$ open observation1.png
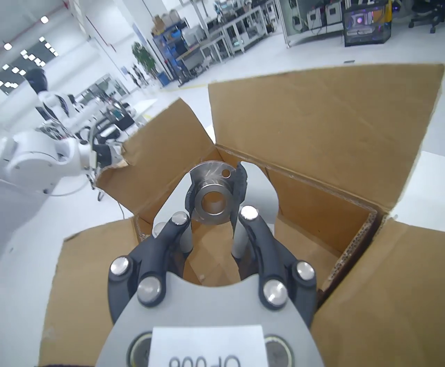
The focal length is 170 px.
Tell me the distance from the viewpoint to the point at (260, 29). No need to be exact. approximately 4.3 m
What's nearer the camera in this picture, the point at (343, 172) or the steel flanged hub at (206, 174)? the steel flanged hub at (206, 174)
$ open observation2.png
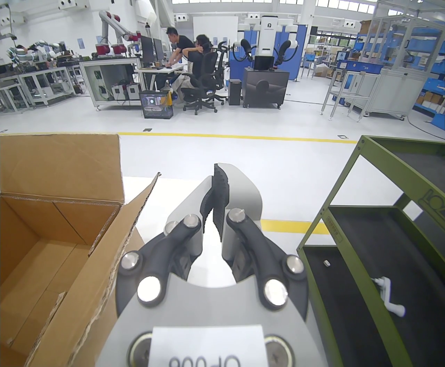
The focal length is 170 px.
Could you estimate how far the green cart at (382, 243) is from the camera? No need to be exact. approximately 0.6 m
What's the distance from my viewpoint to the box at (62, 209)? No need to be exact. approximately 0.3 m
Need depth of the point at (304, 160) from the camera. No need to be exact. approximately 1.8 m
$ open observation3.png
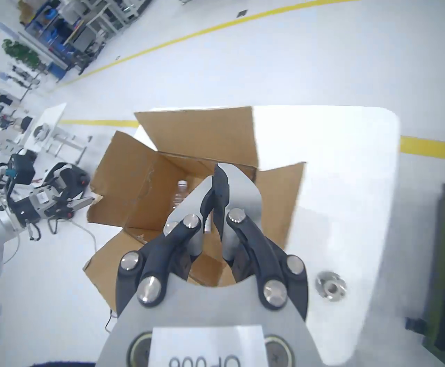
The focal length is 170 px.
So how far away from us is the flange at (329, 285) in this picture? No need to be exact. approximately 0.3 m
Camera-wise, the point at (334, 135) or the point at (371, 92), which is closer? the point at (334, 135)
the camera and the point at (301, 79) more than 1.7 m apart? nope
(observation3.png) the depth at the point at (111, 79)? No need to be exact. approximately 2.9 m
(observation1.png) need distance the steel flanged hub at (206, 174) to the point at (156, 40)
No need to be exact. approximately 6.6 m
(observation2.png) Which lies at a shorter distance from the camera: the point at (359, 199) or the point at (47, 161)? the point at (47, 161)
